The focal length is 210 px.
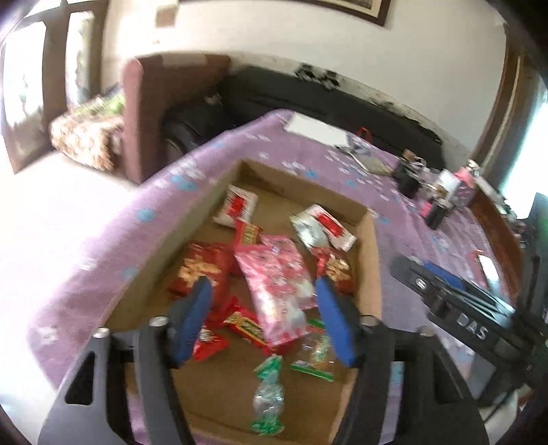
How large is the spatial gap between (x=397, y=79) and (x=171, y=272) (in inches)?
74.20

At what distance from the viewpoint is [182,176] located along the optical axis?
286 millimetres

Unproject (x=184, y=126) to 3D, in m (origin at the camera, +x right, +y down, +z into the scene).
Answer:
(-0.470, -0.585, 1.099)

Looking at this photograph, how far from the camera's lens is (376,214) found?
0.341m

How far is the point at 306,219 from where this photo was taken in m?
0.266

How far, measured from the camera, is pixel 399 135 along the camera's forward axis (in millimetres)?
1232

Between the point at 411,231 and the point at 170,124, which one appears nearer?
the point at 411,231

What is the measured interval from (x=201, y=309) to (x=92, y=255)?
0.166 m

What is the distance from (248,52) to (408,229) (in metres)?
1.847

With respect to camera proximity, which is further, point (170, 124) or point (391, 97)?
point (391, 97)

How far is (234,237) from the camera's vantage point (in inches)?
9.27

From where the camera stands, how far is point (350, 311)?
8.2 cm

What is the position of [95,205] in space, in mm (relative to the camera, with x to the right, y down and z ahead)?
(-1117, -126, 1067)

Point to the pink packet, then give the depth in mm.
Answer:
(274, 287), 168 mm

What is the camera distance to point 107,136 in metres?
1.084

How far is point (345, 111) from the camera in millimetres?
1283

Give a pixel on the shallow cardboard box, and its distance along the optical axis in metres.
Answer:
[371,259], 0.224 metres

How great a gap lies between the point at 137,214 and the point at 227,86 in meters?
1.605

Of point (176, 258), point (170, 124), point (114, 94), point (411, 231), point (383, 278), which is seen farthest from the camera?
point (114, 94)
